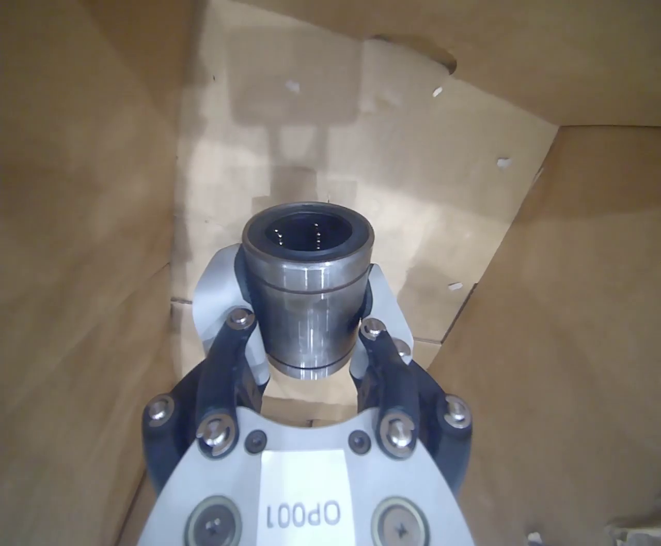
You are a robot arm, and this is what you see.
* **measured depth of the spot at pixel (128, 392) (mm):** 138
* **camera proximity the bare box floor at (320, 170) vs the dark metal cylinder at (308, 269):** dark metal cylinder
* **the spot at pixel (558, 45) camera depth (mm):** 76
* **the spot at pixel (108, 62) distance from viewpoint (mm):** 71
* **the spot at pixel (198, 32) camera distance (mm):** 113
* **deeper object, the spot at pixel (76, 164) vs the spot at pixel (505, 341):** spot at pixel (505, 341)
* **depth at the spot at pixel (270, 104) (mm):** 129
